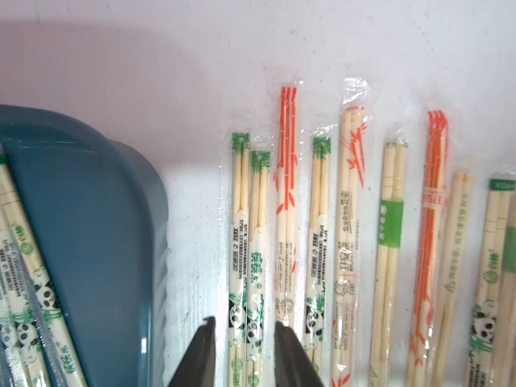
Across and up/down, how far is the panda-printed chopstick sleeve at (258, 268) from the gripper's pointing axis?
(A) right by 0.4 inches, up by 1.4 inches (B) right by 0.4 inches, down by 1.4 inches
(B)
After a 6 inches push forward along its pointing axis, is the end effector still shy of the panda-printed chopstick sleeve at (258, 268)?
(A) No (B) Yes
(A)
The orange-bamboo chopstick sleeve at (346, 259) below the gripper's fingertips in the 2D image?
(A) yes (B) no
(B)
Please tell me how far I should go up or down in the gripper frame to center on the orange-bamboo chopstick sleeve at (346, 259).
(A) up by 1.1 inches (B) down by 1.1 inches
(B)
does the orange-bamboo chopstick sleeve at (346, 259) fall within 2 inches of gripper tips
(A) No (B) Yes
(A)
